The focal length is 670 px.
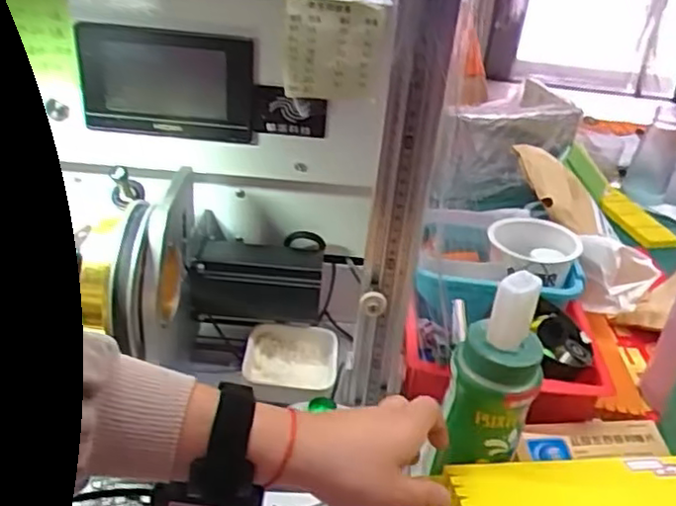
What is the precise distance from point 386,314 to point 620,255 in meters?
0.304

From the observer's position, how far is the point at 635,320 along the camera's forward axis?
2.489 ft

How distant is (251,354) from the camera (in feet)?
2.027

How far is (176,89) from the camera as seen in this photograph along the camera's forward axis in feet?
1.780

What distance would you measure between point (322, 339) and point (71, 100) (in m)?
0.303

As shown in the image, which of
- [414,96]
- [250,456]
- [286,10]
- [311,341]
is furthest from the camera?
[311,341]

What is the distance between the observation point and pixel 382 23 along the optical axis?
20.42 inches

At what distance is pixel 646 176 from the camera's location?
46.44 inches

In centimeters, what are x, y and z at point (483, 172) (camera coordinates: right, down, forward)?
(22.3, -12.3, 102.9)

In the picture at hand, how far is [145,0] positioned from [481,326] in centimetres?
35.8

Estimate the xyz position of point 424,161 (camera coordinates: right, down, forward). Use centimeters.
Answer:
(6.2, -6.5, 48.2)

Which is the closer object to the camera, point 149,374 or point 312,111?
point 149,374

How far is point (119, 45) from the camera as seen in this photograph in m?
0.526

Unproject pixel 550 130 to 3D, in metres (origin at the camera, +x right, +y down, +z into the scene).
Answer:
(0.329, -0.189, 1.042)

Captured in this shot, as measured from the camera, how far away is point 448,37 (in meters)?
0.425

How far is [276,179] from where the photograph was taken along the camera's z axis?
1.933ft

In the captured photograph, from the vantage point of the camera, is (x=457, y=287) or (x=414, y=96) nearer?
(x=414, y=96)

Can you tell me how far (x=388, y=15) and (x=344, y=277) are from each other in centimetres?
26.3

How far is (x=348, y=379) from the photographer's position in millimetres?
577

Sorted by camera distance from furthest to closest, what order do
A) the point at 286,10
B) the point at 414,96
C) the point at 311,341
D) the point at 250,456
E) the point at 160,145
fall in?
the point at 311,341 → the point at 160,145 → the point at 286,10 → the point at 414,96 → the point at 250,456

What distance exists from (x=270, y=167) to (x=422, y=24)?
0.198 meters

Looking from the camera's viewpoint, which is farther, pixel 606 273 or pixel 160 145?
pixel 606 273

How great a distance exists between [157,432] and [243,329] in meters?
0.293
